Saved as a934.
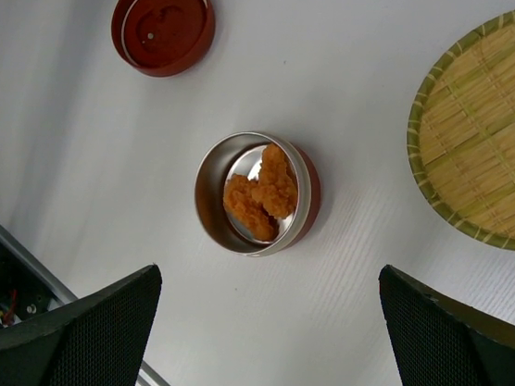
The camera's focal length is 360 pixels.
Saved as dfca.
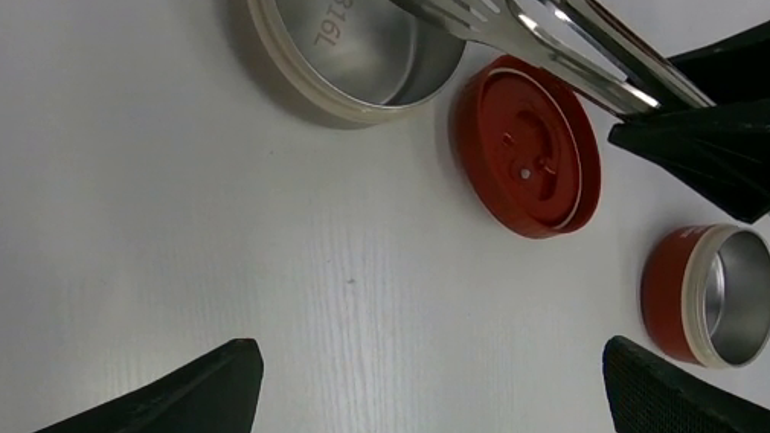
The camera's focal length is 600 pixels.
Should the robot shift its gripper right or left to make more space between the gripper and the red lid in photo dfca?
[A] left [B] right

[A] left

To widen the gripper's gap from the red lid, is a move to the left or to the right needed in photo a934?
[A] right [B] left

[A] right

